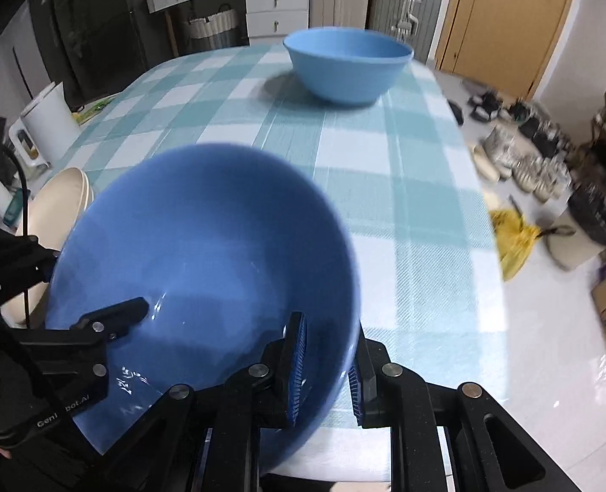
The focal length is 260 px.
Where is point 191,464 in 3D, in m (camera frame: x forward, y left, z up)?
(0.047, 0.031, -0.057)

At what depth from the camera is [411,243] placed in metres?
0.208

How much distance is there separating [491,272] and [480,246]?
2.8cm

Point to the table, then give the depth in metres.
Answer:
(398,199), 0.232 metres

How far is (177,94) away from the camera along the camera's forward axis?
37.2 cm

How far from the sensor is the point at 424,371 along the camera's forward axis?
15.6 centimetres

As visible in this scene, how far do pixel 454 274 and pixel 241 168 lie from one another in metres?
0.182

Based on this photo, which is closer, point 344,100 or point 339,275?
point 339,275

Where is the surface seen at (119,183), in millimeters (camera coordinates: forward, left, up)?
(130, 114, 39)

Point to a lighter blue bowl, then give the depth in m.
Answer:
(348, 63), 0.224 m

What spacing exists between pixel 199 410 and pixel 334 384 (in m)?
0.044

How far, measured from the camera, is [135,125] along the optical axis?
0.336 meters

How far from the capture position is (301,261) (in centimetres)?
14.3

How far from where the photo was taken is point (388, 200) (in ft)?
0.760

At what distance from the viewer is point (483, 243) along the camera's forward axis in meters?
0.205

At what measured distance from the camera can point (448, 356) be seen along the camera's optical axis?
0.160 meters

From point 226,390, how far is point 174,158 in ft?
0.430

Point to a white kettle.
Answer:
(45, 127)

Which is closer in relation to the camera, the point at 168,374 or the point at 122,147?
the point at 168,374

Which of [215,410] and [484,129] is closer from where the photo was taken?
[215,410]

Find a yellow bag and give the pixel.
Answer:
(513,234)
